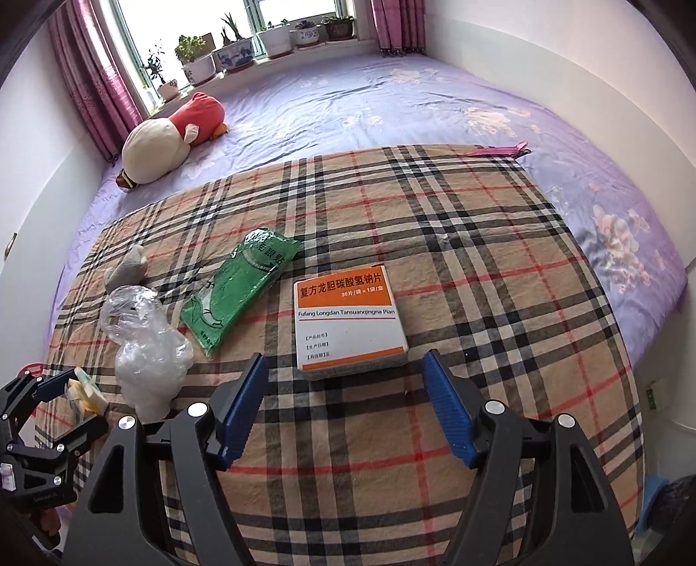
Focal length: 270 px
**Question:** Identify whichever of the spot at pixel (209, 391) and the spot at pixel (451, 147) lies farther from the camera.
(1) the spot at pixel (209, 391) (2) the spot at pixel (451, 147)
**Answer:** 2

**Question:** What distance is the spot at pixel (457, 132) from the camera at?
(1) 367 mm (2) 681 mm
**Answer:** 2

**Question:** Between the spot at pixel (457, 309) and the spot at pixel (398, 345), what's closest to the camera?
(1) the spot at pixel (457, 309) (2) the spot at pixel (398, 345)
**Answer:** 2

